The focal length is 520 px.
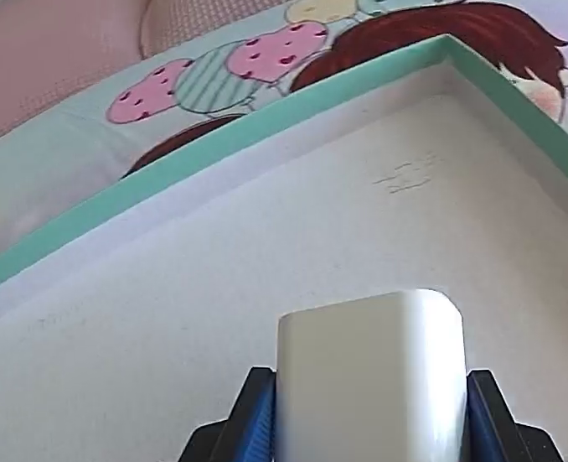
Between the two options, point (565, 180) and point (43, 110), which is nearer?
point (565, 180)

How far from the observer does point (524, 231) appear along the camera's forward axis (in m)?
0.170

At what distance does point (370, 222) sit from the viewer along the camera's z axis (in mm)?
192

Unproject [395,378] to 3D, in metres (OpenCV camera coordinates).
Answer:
(0.022, 0.029, 0.097)

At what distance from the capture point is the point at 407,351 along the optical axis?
3.89 inches

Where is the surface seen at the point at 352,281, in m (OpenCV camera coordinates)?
(0.024, 0.018, 0.180)

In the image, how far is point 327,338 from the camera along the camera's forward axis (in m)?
0.109

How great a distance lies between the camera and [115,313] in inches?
8.12

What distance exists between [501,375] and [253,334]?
0.281 feet

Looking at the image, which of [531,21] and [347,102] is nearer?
[347,102]

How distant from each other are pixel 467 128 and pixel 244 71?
0.138m

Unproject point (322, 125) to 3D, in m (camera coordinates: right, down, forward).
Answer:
(0.016, -0.045, 0.217)

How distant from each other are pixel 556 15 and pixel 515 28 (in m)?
0.030

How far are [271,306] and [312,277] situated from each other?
0.059 feet

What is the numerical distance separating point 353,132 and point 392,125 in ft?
0.058

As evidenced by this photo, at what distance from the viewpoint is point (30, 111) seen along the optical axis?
0.404 metres

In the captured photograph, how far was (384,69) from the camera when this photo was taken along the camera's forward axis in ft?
0.677

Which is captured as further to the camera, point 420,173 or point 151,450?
point 420,173

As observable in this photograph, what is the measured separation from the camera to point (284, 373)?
11.1 centimetres

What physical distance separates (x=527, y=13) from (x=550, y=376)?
0.669 ft

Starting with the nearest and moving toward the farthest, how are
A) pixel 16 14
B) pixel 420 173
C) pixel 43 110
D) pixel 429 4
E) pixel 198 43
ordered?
pixel 420 173
pixel 429 4
pixel 198 43
pixel 43 110
pixel 16 14

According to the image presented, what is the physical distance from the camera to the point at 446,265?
6.76 inches

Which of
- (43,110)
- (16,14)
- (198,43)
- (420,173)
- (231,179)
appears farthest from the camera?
(16,14)
